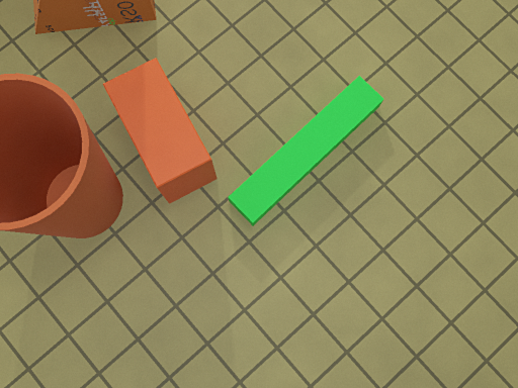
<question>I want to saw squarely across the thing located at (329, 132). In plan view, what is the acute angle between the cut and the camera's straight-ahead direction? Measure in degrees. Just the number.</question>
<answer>44</answer>
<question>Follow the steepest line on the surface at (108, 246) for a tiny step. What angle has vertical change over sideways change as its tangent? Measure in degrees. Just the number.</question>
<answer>0</answer>
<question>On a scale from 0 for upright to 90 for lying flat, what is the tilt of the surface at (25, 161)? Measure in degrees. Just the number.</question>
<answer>6</answer>
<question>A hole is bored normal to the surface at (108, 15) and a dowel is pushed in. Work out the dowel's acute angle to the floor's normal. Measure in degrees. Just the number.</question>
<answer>90</answer>
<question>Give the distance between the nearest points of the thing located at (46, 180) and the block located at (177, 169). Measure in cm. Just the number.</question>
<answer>1.7</answer>
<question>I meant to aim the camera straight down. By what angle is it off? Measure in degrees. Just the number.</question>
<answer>12</answer>
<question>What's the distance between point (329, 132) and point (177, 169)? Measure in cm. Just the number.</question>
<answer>10.2</answer>
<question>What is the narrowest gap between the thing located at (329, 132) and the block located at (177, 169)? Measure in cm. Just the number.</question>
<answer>1.6</answer>
